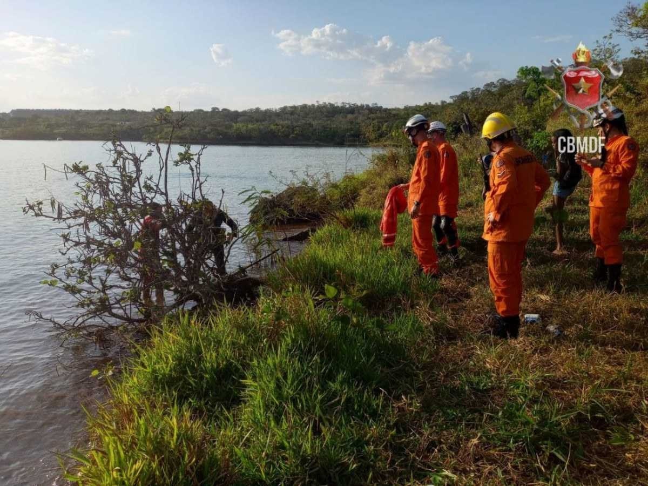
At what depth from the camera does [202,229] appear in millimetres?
5434

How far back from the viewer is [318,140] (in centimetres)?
4634

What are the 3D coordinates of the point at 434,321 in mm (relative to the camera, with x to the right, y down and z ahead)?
(1023, 728, 4211)

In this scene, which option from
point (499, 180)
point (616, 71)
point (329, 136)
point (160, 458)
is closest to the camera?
point (160, 458)

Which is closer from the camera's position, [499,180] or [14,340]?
[499,180]

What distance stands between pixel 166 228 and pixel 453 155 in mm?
3714

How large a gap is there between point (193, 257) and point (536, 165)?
150 inches

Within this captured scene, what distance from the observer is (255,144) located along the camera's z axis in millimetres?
54312

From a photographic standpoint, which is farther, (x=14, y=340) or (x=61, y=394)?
(x=14, y=340)

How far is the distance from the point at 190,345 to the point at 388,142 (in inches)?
511

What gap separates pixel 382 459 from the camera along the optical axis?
2.59 metres

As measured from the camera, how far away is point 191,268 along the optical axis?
5387 millimetres

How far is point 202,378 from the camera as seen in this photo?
3.38 meters

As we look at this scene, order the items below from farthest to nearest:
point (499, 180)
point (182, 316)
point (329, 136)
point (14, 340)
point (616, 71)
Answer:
point (329, 136), point (616, 71), point (14, 340), point (182, 316), point (499, 180)

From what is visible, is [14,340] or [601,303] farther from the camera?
[14,340]

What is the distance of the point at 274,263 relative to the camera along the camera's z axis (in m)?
7.14

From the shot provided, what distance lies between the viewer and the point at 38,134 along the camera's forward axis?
67.0 m

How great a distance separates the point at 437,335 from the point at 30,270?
803 cm

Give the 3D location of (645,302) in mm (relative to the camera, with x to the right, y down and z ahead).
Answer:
(3105, 571, 4391)

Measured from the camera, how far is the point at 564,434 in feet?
8.77

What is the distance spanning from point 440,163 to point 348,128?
2581 cm

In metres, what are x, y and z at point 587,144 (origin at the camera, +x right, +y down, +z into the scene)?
(5.83, -2.18, 10.07)

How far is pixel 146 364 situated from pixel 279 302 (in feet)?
4.34
